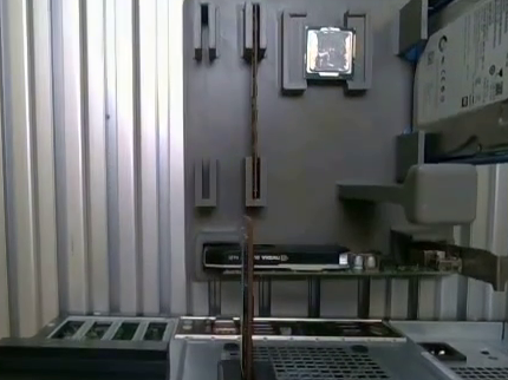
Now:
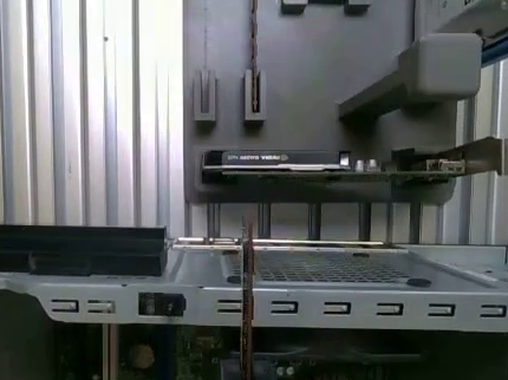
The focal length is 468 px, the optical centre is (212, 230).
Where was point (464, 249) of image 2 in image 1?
[462, 325]
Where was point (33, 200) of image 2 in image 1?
[37, 276]
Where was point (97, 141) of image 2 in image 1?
[99, 218]
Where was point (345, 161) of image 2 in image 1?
[344, 259]
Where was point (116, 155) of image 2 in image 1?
[118, 233]
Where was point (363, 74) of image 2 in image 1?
[362, 155]
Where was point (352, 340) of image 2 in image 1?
out of view
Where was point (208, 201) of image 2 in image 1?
[209, 281]
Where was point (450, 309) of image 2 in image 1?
out of view
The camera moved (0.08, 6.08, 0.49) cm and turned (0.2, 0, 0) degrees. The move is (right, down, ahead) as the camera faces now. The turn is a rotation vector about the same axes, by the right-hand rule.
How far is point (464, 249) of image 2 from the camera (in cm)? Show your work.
Same point in image 1: (462, 325)
Lens distortion: small
Corrected for the turn = (462, 325) rotated by (-0.2, 0, 0) degrees = (462, 327)
Shift in y = 327 − 249 = 78 px
Pixels from centre = 327 − 230 = 97 px
Depth = (focal length × move down − pixels from centre × move ahead) / shift = (468 × 6.08 − 97 × 0.49) / 78 = (2845.44 − 47.53) / 78 = 2797.91 / 78 = 35.9 cm
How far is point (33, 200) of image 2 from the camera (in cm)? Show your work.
Same point in image 1: (37, 276)
Lens distortion: small
Corrected for the turn = (37, 276) rotated by (-0.2, 0, 0) degrees = (37, 278)
Shift in y = 278 − 200 = 78 px
Pixels from centre = 278 − 230 = 48 px
Depth = (focal length × move down − pixels from centre × move ahead) / shift = (468 × 6.08 − 48 × 0.49) / 78 = (2845.44 − 23.52) / 78 = 2821.92 / 78 = 36.2 cm
